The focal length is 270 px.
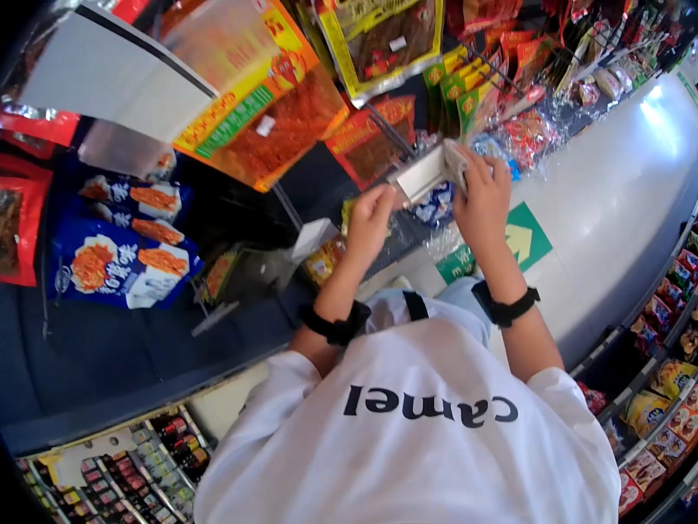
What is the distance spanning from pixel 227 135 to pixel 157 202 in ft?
0.523

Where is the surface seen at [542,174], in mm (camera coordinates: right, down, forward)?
(834, -383, 897)

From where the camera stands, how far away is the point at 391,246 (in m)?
1.129

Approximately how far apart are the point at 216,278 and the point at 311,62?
41.8 centimetres

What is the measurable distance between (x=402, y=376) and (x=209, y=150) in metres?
0.295

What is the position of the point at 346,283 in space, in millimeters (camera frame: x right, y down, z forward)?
(-3, 26, 332)

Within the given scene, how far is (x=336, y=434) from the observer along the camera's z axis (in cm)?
17.7

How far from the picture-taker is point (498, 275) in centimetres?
29.2

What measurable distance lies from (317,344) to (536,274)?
1.189 m

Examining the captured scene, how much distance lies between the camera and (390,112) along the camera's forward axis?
39.2 centimetres

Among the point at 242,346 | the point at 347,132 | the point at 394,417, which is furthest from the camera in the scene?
the point at 242,346

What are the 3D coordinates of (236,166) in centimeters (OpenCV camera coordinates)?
(-12.9, -10.6, 27.1)

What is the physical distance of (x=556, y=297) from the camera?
101.2cm

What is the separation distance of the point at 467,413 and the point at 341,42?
0.390m

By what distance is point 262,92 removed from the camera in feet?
0.681

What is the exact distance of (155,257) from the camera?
26.9 cm

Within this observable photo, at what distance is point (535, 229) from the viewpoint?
111.0 centimetres

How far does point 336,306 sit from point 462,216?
7.62 inches

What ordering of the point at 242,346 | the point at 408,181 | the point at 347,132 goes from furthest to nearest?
the point at 242,346, the point at 347,132, the point at 408,181

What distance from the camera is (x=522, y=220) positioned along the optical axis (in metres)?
1.131

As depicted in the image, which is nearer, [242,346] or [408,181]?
[408,181]

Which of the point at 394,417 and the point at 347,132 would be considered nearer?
the point at 394,417
